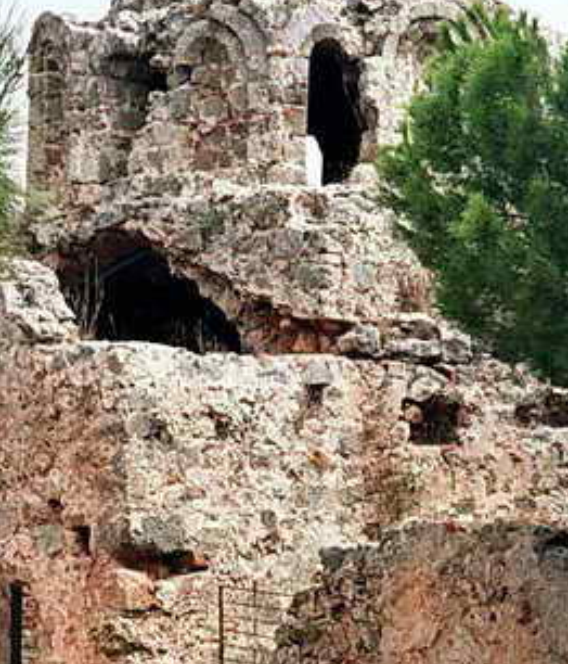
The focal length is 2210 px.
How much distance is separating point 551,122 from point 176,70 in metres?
10.5

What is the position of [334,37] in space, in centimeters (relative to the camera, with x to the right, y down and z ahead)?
(52, -302, 2296)

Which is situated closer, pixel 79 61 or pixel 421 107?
pixel 421 107

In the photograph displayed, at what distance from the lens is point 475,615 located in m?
13.0

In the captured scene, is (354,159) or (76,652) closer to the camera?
(76,652)

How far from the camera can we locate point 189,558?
15.2 m

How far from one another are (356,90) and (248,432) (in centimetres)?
799

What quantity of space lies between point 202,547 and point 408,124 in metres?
3.29

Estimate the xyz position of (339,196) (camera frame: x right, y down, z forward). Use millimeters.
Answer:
(491, -1204, 19813)

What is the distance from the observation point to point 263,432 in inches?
628

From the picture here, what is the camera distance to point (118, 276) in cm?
2291

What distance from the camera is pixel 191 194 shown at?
21.2 meters

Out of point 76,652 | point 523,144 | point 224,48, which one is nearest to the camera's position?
point 523,144

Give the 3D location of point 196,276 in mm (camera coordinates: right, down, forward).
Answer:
(-806, -507, 20333)

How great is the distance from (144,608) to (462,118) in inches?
159

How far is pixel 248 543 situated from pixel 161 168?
758cm

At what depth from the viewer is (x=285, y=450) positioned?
16.1m

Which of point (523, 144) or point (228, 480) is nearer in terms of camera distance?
point (523, 144)

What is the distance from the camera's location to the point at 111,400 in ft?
50.1

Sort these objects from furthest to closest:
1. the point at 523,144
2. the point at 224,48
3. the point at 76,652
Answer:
the point at 224,48 → the point at 76,652 → the point at 523,144

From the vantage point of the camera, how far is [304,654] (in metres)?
14.1

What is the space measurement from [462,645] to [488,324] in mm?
1893

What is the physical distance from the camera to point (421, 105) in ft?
44.3
